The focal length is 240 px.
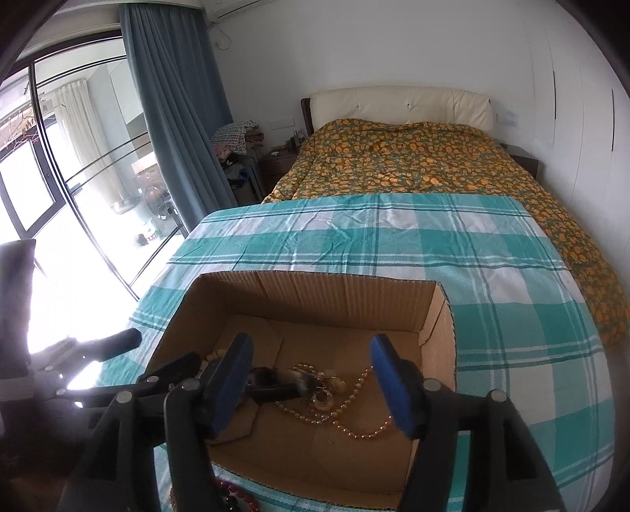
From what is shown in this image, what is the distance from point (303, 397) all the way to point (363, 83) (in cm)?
231.4

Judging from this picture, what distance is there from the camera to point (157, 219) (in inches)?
87.06

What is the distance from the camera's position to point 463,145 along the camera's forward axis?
4.558ft

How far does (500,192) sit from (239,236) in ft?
4.185

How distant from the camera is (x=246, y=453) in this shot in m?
0.201

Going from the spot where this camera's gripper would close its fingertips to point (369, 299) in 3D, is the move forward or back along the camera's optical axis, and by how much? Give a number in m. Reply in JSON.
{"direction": "forward", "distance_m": 0.120}

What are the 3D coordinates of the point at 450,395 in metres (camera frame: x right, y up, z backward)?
(0.051, -0.044, -0.069)

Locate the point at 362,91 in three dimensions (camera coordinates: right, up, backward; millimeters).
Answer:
(432, 1513, -1580)

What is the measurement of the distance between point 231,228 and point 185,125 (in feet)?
4.559

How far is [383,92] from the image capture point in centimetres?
152.7

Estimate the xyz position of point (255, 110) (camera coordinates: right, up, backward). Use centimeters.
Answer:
(-55.6, 163.9, -199.7)

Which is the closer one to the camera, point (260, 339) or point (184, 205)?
point (260, 339)

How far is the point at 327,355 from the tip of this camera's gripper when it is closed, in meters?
0.160

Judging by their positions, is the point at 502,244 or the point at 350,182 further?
the point at 350,182

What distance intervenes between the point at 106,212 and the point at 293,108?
2.351 m

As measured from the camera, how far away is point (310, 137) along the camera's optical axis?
1841mm

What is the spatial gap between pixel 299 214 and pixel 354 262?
8.65 inches

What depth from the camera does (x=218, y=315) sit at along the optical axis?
1.069ft

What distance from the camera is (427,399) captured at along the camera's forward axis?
0.226 feet

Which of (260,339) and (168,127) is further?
(168,127)

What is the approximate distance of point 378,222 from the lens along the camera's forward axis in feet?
1.481

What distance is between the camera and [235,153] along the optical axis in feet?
6.298

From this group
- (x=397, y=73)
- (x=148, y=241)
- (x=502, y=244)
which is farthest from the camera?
(x=148, y=241)

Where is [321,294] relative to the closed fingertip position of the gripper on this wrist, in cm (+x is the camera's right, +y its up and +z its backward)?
(1.1, 1.3, -13.3)

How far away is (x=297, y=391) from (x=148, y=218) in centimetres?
285.3

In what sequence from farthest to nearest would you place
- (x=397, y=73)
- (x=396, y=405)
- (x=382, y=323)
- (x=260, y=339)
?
(x=397, y=73) → (x=260, y=339) → (x=382, y=323) → (x=396, y=405)

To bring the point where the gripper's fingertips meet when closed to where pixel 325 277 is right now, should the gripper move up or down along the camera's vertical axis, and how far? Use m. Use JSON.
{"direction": "up", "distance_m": 0.031}
